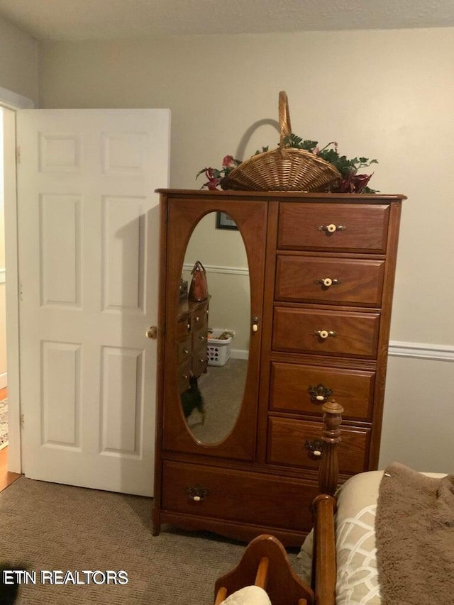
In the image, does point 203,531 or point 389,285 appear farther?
point 203,531

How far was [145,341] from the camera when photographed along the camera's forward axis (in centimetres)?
238

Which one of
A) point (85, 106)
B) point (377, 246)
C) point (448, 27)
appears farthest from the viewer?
point (85, 106)

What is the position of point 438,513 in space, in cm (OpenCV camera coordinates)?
(46, 46, 101)

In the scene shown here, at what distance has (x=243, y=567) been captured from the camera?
1.04 metres

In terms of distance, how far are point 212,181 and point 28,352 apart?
140cm

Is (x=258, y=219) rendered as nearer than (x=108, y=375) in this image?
Yes

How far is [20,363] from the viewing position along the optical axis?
256 cm

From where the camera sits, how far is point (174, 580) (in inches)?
74.5

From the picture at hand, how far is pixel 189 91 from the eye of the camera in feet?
7.86

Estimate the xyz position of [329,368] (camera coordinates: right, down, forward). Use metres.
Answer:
(0.42, 0.27, 1.89)

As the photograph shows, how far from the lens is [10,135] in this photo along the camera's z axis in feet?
7.89

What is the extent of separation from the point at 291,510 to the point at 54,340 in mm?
1462

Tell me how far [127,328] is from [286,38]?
64.4 inches

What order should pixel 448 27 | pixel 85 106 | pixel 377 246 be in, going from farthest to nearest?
1. pixel 85 106
2. pixel 448 27
3. pixel 377 246

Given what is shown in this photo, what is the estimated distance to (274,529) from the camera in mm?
2025

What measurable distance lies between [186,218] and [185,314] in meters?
0.42

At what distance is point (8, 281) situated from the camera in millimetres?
2516

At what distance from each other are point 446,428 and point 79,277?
2.02 meters

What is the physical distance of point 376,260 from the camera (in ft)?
5.93

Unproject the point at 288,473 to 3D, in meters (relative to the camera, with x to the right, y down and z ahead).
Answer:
(0.26, 0.73, 1.99)

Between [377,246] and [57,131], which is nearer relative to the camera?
[377,246]

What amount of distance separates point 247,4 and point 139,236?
1130 mm
